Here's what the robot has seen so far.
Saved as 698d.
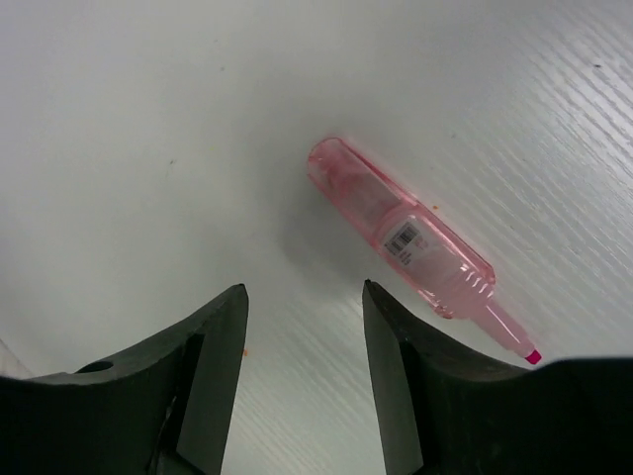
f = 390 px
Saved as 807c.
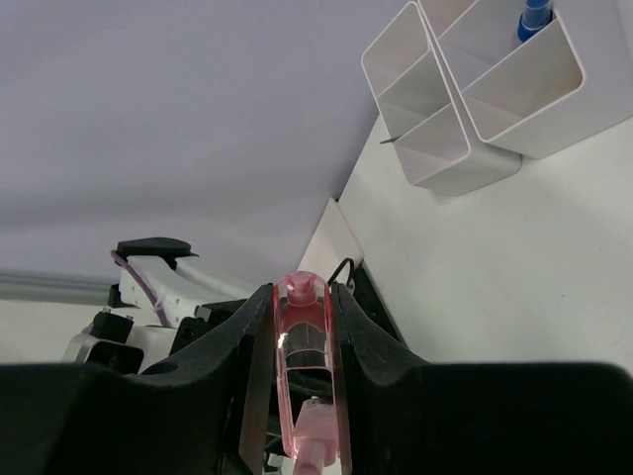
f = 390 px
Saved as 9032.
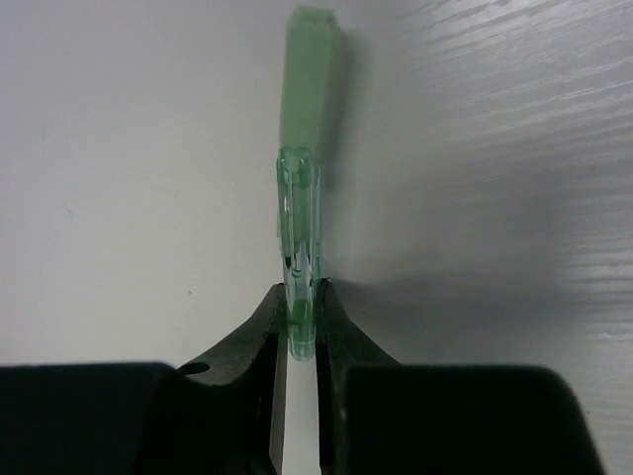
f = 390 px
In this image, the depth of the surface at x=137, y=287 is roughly 0.213 m.
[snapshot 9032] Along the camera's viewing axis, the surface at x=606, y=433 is 0.123 m out.
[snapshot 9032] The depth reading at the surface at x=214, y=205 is 0.168 m.
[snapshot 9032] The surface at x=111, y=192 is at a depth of 0.197 m.
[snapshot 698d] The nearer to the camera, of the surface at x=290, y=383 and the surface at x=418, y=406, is the surface at x=418, y=406.
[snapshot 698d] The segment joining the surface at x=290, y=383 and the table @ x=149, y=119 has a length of 0.143 m.
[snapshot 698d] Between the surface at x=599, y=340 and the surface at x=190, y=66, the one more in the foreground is the surface at x=599, y=340.
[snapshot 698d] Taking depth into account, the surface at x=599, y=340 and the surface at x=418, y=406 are 0.115 m apart.
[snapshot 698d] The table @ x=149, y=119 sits 0.181 m from the camera.
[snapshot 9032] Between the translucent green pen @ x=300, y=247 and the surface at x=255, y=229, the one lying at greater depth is the surface at x=255, y=229.
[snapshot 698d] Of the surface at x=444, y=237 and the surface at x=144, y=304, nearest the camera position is the surface at x=444, y=237.
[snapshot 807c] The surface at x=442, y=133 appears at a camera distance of 0.404 m.
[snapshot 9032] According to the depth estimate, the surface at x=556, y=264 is 0.114 m from the camera.
